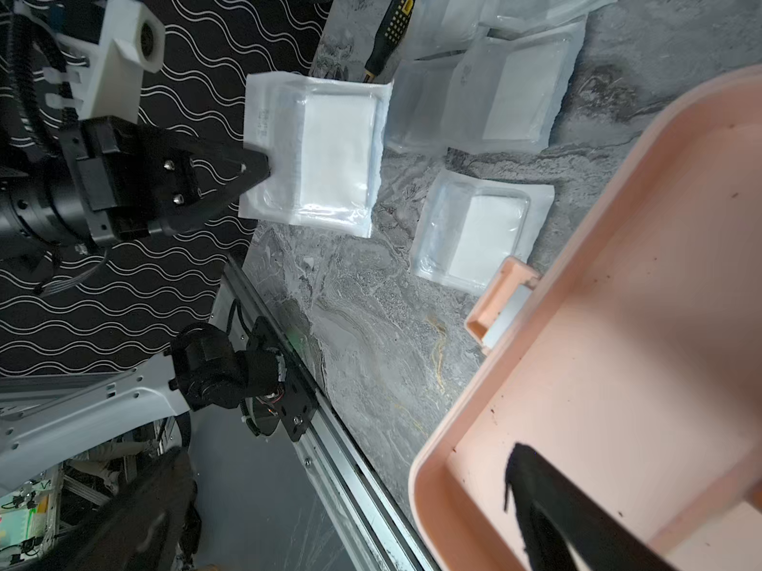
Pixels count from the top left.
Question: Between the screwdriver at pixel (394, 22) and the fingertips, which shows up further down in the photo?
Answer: the fingertips

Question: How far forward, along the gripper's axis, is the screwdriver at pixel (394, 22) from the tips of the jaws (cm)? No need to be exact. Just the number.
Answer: 41

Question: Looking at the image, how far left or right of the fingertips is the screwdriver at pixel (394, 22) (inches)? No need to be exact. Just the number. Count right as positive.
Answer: 2

